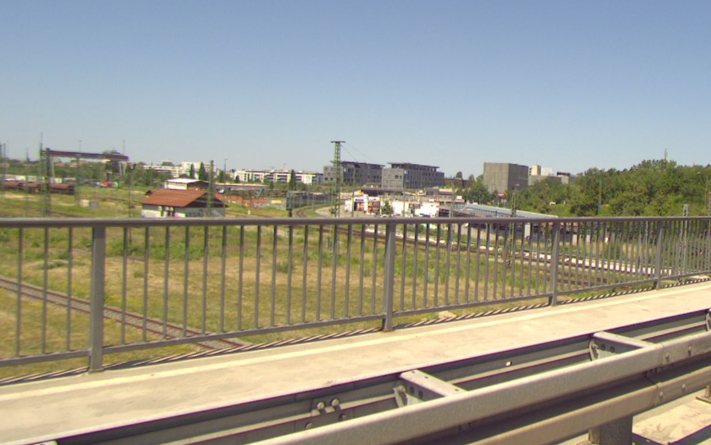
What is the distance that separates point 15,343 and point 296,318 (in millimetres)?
15689

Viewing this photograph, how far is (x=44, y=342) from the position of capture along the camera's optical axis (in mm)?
37936

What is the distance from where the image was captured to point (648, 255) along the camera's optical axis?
821cm

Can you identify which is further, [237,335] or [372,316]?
[372,316]

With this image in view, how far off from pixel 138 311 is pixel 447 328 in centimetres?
2202

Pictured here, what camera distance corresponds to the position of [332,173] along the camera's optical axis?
76.8 meters

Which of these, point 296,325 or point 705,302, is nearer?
point 705,302

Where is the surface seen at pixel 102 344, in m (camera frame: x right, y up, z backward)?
(-13.70, -6.44, -38.05)

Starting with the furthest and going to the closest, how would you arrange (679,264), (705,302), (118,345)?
(118,345) > (679,264) > (705,302)

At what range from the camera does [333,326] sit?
4267 cm

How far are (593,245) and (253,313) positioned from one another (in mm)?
40328

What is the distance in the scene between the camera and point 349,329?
4181 cm

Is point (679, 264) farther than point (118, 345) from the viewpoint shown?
No

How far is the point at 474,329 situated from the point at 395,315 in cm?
686

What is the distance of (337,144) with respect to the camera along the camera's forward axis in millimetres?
76542

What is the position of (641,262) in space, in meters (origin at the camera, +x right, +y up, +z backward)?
(3.84, -0.53, -8.14)

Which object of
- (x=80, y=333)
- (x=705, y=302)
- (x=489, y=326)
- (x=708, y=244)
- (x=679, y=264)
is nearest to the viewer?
(x=705, y=302)

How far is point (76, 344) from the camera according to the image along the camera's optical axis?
125ft

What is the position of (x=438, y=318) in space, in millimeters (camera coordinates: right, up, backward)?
(5844, -6386, -43867)

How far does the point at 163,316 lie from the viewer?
46634 millimetres

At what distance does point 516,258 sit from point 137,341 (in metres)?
35.5

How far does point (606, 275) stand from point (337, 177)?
6958 centimetres

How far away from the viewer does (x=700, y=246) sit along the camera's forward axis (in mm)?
9120
